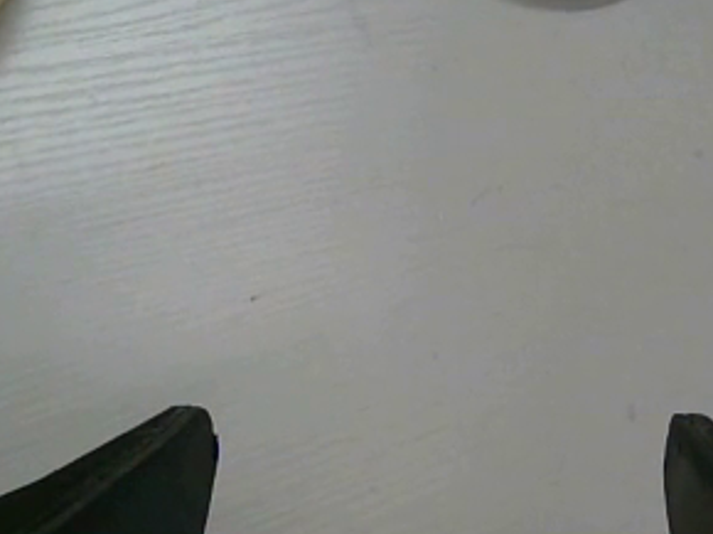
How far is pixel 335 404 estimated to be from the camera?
14.48 inches

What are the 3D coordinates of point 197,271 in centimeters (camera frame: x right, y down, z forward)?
(-5.6, 0.2, 35.4)

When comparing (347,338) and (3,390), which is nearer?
(3,390)

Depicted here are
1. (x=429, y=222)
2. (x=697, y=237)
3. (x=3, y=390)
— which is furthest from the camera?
(x=697, y=237)

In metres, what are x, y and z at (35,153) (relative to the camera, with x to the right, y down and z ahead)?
(-0.106, -0.037, 0.339)

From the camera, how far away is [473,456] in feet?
1.263

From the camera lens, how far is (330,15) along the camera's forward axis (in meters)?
0.375

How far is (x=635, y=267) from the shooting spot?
414 mm

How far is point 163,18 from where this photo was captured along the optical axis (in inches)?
13.96

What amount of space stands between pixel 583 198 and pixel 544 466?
11.5cm

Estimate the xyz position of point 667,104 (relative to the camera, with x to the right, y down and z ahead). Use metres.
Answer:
(0.139, -0.073, 0.424)

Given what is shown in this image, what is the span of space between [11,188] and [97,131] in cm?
3.4

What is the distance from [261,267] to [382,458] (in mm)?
87

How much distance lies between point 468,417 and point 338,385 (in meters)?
0.056

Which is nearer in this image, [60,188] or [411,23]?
[60,188]

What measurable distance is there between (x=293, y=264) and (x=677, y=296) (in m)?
0.176

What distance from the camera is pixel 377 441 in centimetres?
37.2

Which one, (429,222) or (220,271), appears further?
(429,222)

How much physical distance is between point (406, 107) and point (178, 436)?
263 millimetres

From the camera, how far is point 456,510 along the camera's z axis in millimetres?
381

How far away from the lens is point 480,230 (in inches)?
15.39

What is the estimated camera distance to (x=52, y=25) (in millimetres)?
343

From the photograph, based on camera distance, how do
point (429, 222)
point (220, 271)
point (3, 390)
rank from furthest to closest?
point (429, 222)
point (220, 271)
point (3, 390)
